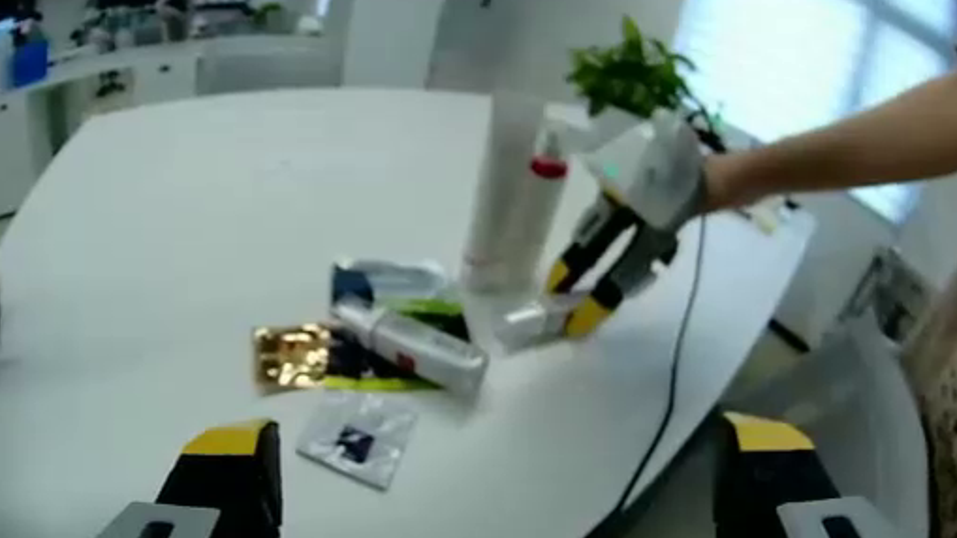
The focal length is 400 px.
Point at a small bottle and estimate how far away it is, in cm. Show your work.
Location: (405, 341)
Endpoints: (397, 366), (416, 321)
Span in the image = √((416 - 397)² + (366 - 321)²) = 49 px
Physical span ≈ 3.6 cm
Depth = focal length × physical span / span in the image = 400 × 3.6 / 49 = 29.4 cm
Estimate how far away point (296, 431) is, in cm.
21.8
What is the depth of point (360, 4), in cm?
223.8
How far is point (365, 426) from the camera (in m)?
0.24
